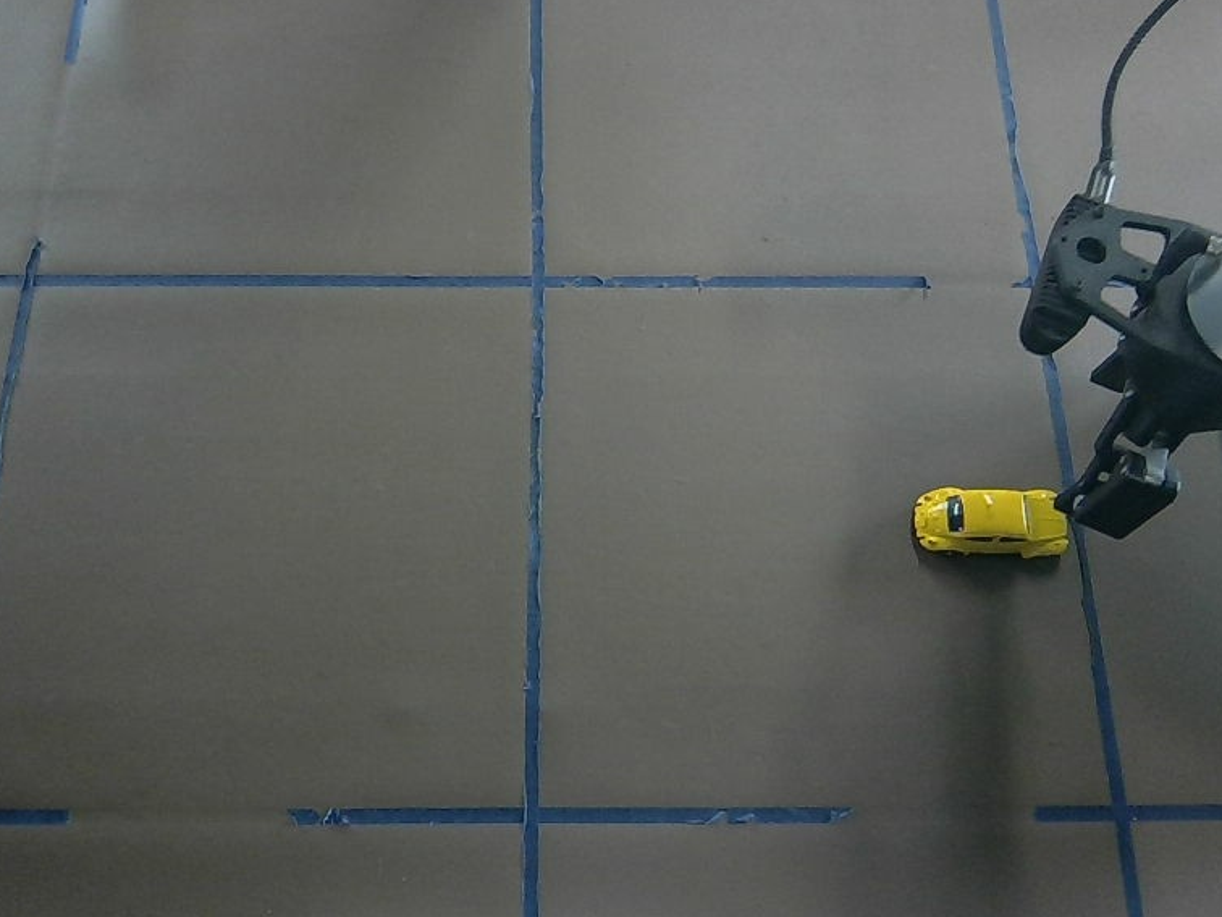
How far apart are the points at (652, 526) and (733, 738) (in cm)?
15.8
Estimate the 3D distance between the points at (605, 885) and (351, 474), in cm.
33.9
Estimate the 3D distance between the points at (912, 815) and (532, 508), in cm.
33.3
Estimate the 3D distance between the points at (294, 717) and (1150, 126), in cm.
83.3
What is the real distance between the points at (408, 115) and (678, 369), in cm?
31.8
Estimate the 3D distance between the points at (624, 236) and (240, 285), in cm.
30.8
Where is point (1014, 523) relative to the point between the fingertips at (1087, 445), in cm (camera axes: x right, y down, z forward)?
-0.6, 5.7, 9.7
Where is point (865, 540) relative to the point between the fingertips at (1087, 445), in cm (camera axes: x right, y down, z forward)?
-10.1, 7.3, 12.9
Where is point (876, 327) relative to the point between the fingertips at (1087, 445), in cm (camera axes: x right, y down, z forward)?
-7.5, -8.8, 19.4
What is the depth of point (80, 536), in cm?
82.2
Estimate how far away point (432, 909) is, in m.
0.735
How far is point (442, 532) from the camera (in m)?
0.825
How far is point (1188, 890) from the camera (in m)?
0.743
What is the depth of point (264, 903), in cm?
73.7
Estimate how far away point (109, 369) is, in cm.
86.6
